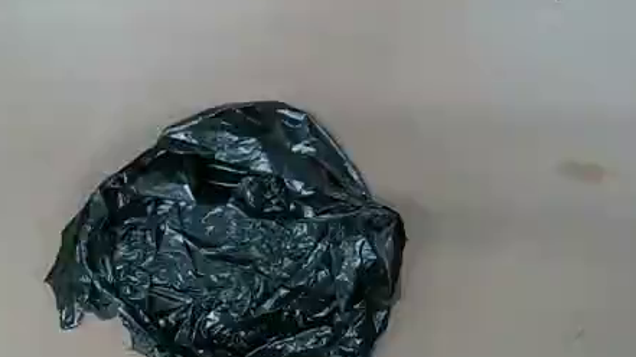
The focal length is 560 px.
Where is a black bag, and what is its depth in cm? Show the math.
Location: (240, 248)
Edge pixels: (109, 176), (380, 335)
Apparent size = √((380 − 109)² + (335 − 176)²) = 314 px
Actual size ≈ 34.0 cm
Depth = focal length × actual size ÷ apparent size = 560 × 34.0 ÷ 314 = 60.6 cm
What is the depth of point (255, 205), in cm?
53.4
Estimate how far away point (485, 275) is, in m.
0.658
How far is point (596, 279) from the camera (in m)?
0.659
